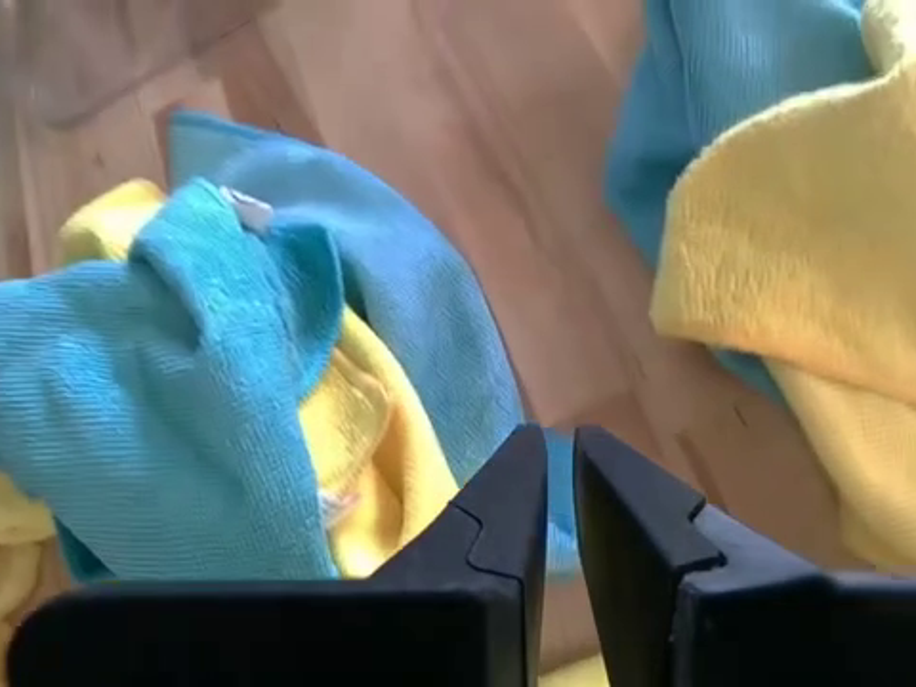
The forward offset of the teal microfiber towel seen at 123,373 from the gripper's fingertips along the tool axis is 3.0 inches.
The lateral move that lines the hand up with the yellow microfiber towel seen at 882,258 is 3.7 inches right.
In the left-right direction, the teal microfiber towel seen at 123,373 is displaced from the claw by 5.1 inches left.
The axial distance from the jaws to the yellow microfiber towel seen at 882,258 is 3.0 inches.
